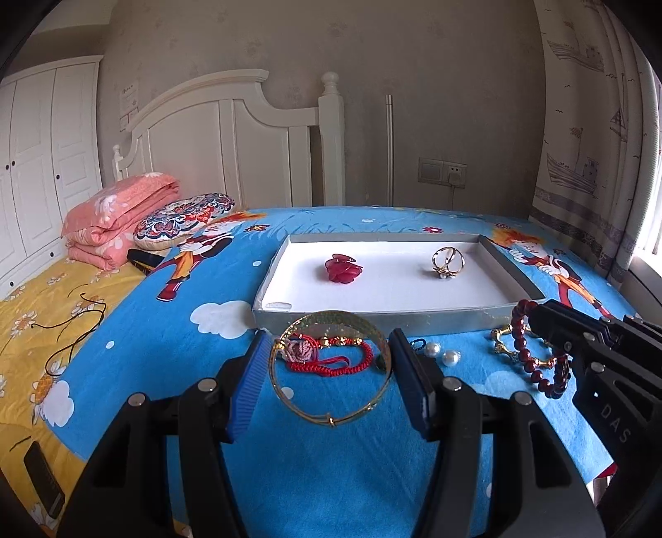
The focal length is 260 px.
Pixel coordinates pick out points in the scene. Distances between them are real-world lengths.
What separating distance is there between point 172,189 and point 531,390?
1395mm

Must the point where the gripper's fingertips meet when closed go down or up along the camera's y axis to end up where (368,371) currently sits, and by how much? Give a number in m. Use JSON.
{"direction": "down", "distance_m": 0.043}

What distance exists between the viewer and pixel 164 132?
96.2 centimetres

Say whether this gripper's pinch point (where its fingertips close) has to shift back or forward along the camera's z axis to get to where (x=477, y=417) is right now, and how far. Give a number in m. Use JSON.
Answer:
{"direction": "back", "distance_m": 0.078}

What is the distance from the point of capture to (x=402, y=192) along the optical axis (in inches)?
34.11

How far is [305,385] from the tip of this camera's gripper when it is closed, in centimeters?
7.3

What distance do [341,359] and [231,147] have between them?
1.02m

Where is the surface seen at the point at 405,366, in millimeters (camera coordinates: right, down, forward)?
(28, 35, 87)

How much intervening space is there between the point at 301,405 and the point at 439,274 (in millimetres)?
231

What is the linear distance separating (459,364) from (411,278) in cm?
13.5

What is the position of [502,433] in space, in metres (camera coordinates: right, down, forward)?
(0.052, 0.048, 0.052)

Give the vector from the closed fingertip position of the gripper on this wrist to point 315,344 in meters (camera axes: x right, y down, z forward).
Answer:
(-0.013, 0.026, 0.081)

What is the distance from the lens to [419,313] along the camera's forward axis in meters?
0.20

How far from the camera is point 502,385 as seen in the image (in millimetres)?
157

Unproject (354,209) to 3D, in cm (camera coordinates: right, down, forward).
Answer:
(5.4, -13.9, 55.4)

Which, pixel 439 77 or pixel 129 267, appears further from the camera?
pixel 129 267

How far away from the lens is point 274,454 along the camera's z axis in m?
0.13

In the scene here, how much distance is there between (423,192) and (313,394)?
845 millimetres

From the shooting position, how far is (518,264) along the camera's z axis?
0.33 m

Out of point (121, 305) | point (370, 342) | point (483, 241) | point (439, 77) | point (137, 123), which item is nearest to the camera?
point (370, 342)

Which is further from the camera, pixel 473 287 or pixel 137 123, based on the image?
pixel 137 123

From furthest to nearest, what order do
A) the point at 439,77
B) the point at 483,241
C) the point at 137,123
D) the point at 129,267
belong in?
the point at 137,123, the point at 129,267, the point at 439,77, the point at 483,241

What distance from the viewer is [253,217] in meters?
0.51

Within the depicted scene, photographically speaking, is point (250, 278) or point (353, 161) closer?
point (250, 278)

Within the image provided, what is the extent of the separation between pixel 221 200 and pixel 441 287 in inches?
29.51

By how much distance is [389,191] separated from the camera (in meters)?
0.81

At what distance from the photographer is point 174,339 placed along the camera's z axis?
21.9 centimetres
